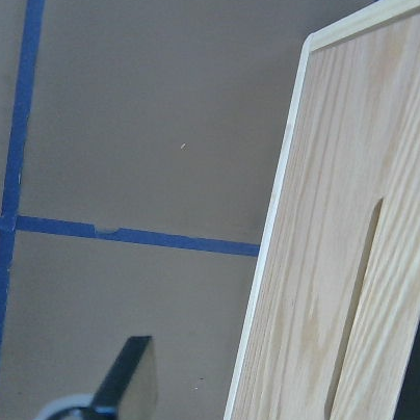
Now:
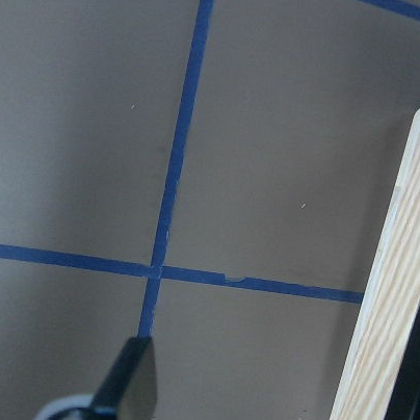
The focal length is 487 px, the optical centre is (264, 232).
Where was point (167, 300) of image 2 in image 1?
[26, 257]
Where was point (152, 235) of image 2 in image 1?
[0, 179]
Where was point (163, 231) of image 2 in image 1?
[14, 174]
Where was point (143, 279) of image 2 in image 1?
out of view
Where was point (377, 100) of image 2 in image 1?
[261, 27]
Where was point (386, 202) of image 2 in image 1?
[278, 142]
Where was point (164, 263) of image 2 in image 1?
[18, 212]
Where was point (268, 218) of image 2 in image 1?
[142, 160]
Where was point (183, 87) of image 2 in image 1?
[26, 4]
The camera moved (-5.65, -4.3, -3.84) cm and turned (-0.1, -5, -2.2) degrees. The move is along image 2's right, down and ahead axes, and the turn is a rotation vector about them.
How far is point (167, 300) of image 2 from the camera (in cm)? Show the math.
Same point in image 1: (26, 257)
Lens distortion: small
With the camera's turn undone = (26, 257) rotated by (0.1, 5, 2.2) degrees = (76, 247)
Disparity in x = 76 - 167 = -91 px
Pixels from centre = 76 - 264 = -188 px
Depth = (focal length * move right - pixels from centre * move ahead) / disparity = (487 * (-5.65) - (-188) * (-3.84)) / (-91) = (-2751.55 - 721.92) / (-91) = -3473.47 / (-91) = 38.2 cm
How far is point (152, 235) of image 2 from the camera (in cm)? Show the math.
Same point in image 1: (0, 179)
Lens distortion: small
With the camera's turn undone = (0, 179) rotated by (0.1, 5, 2.2) degrees = (55, 171)
Disparity in x = 55 - 152 = -97 px
Pixels from centre = 55 - 264 = -209 px
Depth = (focal length * move right - pixels from centre * move ahead) / disparity = (487 * (-5.65) - (-209) * (-3.84)) / (-97) = (-2751.55 - 802.56) / (-97) = -3554.11 / (-97) = 36.6 cm
